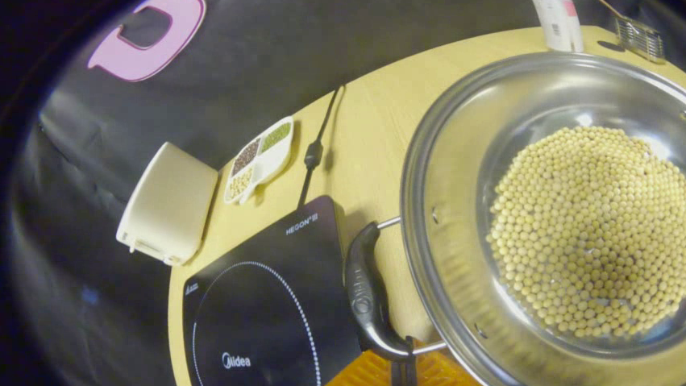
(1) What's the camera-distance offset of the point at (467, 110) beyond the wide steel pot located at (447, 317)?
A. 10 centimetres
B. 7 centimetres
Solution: B. 7 centimetres
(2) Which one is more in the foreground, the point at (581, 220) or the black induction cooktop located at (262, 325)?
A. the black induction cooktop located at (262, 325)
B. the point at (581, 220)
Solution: B. the point at (581, 220)
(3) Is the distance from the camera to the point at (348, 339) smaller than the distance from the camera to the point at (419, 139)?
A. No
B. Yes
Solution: B. Yes
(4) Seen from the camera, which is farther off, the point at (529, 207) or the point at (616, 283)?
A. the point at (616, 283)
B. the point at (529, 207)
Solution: B. the point at (529, 207)
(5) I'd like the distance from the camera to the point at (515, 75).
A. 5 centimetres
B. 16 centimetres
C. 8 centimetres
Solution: B. 16 centimetres
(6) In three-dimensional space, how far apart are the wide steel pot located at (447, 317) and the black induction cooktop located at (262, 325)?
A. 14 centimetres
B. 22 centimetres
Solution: A. 14 centimetres
